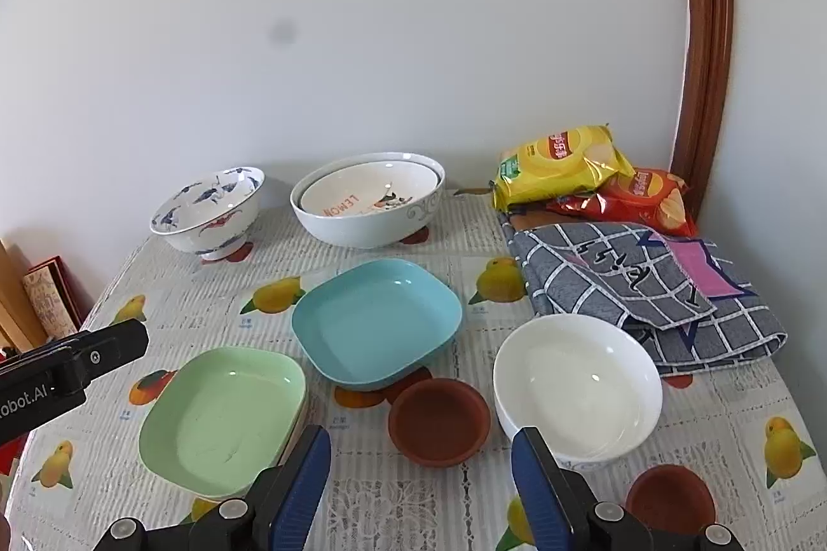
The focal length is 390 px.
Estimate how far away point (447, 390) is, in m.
0.287
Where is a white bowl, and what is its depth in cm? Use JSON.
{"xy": [576, 385], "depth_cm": 28.2}
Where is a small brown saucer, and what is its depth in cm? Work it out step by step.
Location: (440, 420)
Opposite edges: (388, 422), (491, 422)
Apparent size = 491 - 388 = 103 px
Real size ≈ 7.2 cm
Depth = focal length * real size / apparent size = 390 * 7.2 / 103 = 27.3 cm
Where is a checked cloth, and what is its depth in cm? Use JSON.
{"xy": [637, 283], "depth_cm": 34.6}
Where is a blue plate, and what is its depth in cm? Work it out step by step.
Location: (376, 321)
Opposite edges: (313, 364), (435, 277)
Apparent size = sqrt((435 - 313)^2 + (364 - 277)^2) = 150 px
Real size ≈ 14.1 cm
Depth = focal length * real size / apparent size = 390 * 14.1 / 150 = 36.7 cm
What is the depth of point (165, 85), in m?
0.416
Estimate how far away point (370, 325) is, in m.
0.370
